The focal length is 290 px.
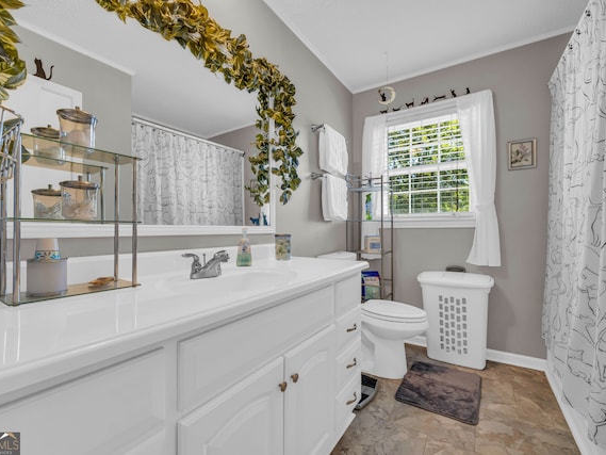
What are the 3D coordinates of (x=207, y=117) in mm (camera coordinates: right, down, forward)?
(-472, -537, 1384)

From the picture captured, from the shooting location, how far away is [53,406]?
423 mm

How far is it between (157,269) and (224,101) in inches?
36.2

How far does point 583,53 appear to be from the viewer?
1589 millimetres

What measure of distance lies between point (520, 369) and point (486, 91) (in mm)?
2234

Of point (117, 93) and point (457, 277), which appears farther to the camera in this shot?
point (457, 277)

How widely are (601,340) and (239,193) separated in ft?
5.50

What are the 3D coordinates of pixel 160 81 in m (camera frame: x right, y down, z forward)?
(-0.61, -0.62, 1.19)

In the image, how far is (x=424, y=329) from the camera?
1996 mm

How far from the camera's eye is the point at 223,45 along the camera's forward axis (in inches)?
56.3

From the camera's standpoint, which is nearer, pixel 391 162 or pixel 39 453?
pixel 39 453

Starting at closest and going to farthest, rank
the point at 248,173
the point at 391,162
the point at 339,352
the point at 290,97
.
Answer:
the point at 339,352 < the point at 248,173 < the point at 290,97 < the point at 391,162

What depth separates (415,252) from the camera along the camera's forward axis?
2.74m

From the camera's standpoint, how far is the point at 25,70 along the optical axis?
768 mm

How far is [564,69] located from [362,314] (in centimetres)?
206

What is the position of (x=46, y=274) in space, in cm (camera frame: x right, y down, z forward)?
(-68, 12, 73)

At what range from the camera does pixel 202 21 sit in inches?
50.5

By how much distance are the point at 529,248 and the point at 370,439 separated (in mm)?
1881

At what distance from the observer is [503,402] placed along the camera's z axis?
1841mm

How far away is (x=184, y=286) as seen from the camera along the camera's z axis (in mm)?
1017

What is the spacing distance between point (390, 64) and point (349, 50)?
447 mm

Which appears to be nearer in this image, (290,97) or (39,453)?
(39,453)

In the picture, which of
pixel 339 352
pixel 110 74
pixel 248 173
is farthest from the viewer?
pixel 248 173
